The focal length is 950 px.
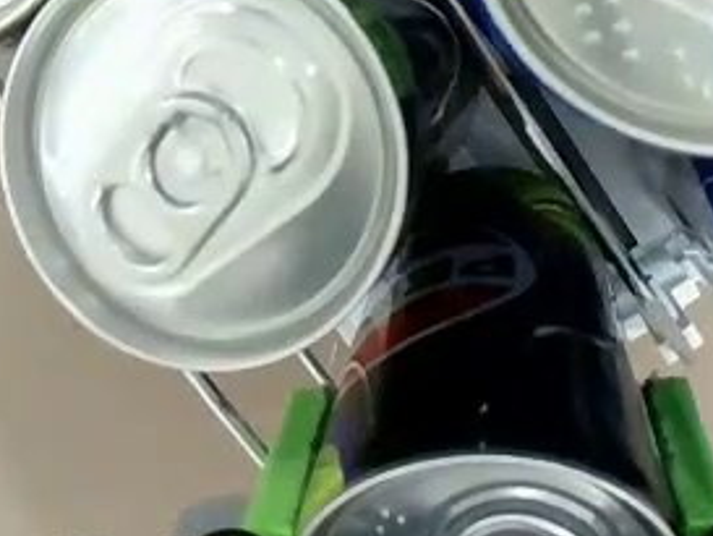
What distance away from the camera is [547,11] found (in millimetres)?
84

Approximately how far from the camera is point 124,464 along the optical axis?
0.880 feet

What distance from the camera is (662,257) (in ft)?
0.73

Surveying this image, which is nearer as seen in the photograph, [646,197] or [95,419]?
[646,197]

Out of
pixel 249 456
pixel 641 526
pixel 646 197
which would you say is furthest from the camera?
pixel 249 456

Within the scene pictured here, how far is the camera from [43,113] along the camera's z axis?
112 millimetres

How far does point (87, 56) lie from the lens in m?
0.11

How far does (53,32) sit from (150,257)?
0.03 m

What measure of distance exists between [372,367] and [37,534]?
195 mm

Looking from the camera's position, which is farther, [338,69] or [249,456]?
[249,456]

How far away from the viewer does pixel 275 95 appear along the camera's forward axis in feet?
0.35

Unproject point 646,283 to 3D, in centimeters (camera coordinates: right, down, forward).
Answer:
(7.2, 0.5, 22.7)

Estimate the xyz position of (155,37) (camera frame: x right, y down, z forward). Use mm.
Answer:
(-24, -26, 106)

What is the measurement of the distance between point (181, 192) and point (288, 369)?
147 millimetres

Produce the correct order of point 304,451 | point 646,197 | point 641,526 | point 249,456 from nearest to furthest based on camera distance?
point 641,526
point 304,451
point 646,197
point 249,456

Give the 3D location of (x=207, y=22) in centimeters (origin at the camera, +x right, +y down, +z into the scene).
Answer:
(-1.8, -2.8, 10.5)

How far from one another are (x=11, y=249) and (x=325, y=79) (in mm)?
180

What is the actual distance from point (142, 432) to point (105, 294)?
0.15 metres

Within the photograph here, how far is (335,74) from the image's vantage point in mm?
104

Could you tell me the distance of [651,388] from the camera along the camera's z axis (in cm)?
14.0

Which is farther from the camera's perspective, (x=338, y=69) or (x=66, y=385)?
(x=66, y=385)

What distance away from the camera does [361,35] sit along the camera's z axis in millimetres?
103
